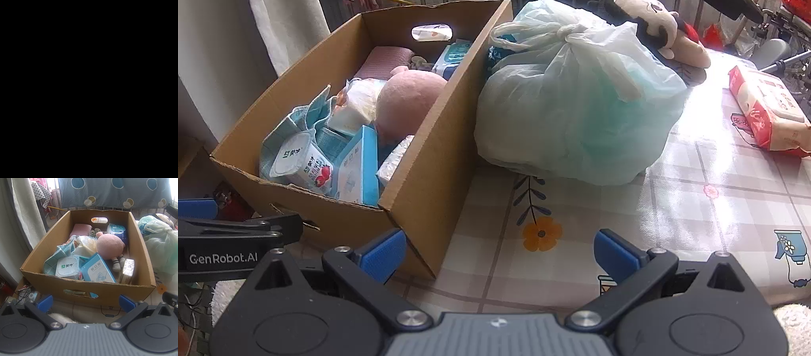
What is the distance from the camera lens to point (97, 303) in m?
0.24

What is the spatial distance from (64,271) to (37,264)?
0.272 ft

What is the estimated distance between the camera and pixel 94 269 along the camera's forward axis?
27.7 centimetres

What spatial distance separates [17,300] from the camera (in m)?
0.58

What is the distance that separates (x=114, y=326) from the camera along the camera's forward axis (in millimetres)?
57

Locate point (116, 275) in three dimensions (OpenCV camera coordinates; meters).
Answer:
(0.084, 0.024, 0.304)

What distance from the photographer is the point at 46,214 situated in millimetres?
1489

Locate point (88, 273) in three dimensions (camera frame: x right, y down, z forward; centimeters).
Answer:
(-0.1, 1.7, 28.6)

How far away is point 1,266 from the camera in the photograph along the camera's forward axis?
1.755ft

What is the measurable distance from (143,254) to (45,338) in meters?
0.24

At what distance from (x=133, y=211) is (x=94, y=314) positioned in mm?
1691

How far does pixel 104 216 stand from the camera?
1.417 feet

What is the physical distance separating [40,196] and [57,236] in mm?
822

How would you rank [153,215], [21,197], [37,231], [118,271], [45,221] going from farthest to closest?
[45,221], [37,231], [21,197], [153,215], [118,271]

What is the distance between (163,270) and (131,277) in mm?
142

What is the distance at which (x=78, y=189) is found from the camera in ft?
4.03

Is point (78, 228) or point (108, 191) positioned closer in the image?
point (78, 228)

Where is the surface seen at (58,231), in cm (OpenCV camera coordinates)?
(-11.5, -13.6, 35.4)

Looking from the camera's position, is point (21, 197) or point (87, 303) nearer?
point (87, 303)

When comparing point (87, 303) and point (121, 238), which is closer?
point (87, 303)

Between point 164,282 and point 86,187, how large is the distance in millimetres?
1577

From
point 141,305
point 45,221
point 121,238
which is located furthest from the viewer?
point 45,221

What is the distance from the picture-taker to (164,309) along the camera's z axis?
0.231 feet
